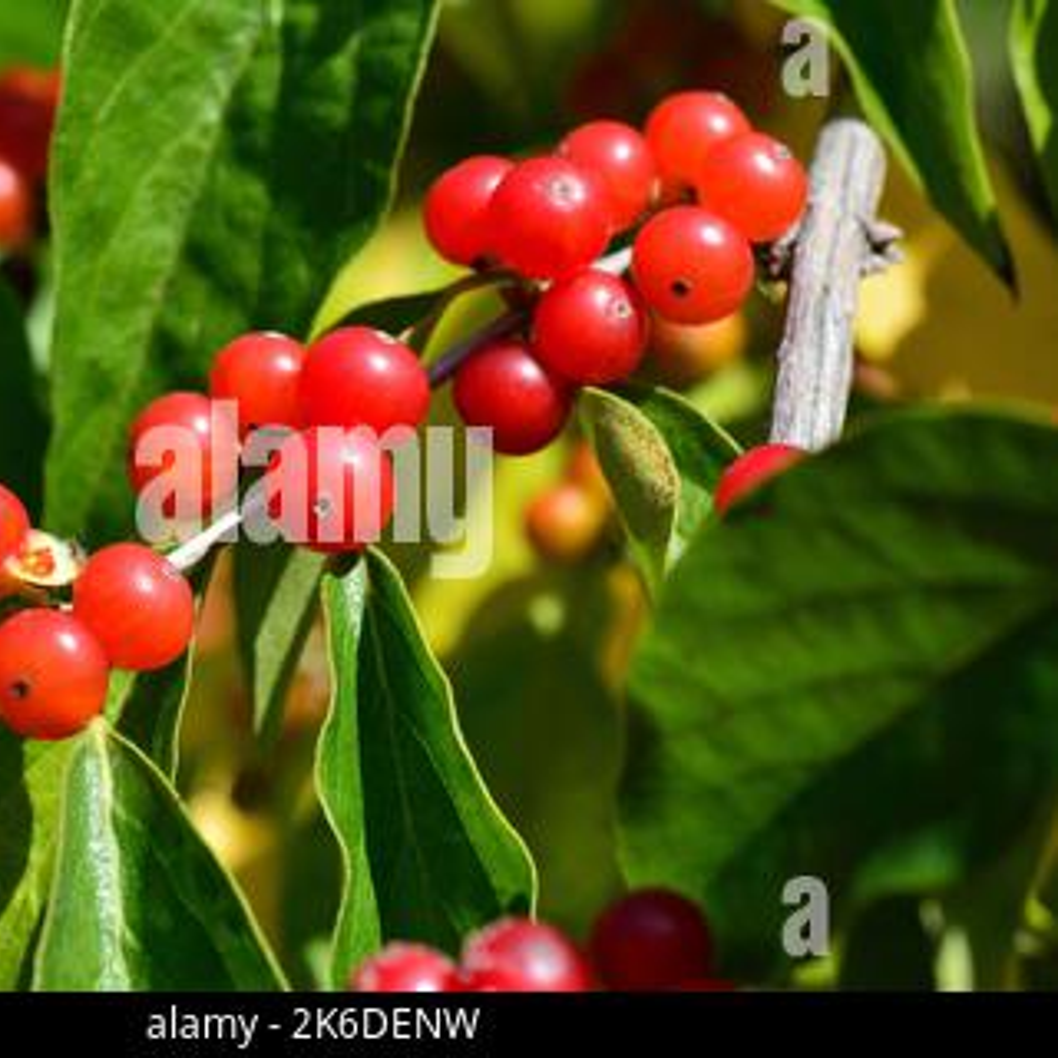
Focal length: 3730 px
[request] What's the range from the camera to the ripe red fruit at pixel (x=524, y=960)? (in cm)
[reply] ~18.3 cm
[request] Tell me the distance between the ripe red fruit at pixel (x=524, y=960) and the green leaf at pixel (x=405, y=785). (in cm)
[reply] ~2.3 cm
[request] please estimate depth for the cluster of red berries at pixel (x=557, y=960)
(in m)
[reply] ~0.183 m
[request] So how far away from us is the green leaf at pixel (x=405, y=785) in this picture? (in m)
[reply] ~0.204 m
